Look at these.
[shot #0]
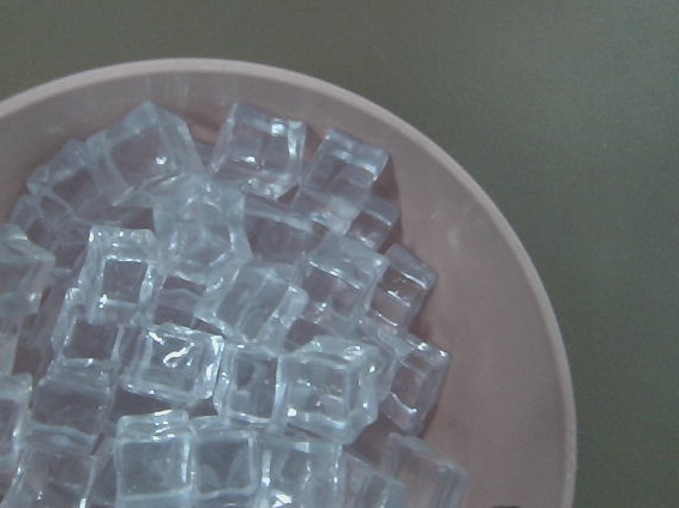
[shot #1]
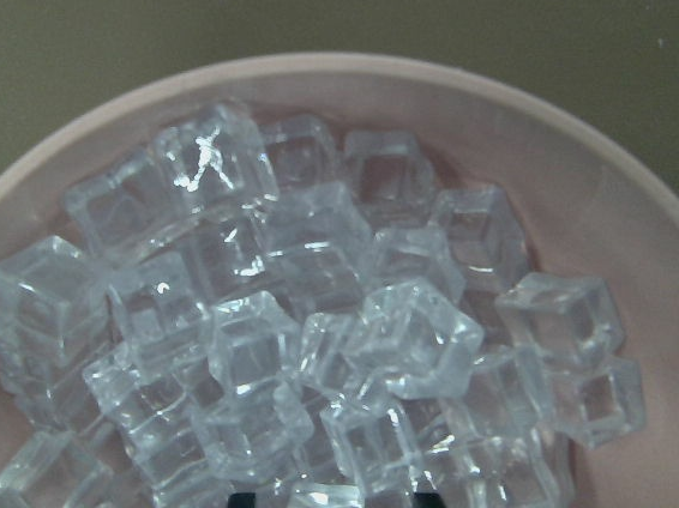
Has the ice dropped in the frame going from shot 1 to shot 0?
No.
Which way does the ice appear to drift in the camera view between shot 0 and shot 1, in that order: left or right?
Right.
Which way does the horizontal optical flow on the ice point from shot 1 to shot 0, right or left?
Left.
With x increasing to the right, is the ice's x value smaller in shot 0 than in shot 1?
Yes.
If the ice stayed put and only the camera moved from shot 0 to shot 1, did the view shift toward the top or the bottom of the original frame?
The top.
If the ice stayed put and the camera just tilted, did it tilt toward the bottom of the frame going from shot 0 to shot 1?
No.
